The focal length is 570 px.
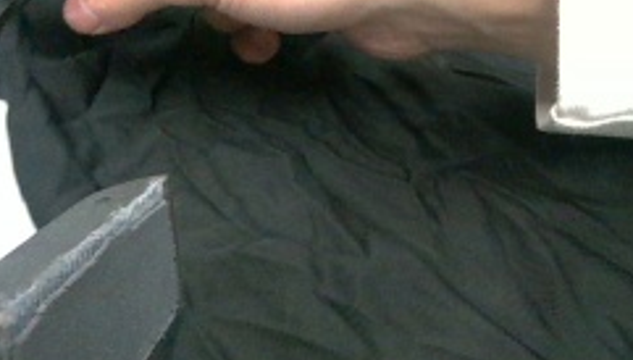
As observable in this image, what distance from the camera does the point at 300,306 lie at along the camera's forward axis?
172mm

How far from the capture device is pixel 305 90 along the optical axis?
248 mm

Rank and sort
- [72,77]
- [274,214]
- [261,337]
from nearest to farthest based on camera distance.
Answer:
[261,337] < [274,214] < [72,77]

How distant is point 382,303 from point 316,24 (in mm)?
90

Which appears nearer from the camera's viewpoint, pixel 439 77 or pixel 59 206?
pixel 59 206

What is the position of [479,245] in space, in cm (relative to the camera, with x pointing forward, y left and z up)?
(18.8, -5.5, -2.2)

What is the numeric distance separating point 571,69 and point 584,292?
72 mm

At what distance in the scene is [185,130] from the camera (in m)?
0.228

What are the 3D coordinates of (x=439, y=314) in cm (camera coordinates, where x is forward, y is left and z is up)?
(17.0, -3.8, -4.1)

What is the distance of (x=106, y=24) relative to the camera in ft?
0.641

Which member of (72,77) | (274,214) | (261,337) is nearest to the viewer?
(261,337)

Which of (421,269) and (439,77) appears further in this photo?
(439,77)

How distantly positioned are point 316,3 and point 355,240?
77 millimetres

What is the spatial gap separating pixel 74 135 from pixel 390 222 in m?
0.119

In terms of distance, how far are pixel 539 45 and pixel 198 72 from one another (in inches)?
5.84

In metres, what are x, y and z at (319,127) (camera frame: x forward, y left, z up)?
(0.231, -0.002, 0.021)

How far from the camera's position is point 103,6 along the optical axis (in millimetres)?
190

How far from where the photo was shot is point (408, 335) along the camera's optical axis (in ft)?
0.543

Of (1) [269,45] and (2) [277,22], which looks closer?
(2) [277,22]

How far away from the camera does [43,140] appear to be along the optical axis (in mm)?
216

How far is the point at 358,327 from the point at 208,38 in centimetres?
15.9

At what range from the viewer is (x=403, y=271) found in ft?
0.595

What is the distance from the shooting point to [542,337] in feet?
0.536
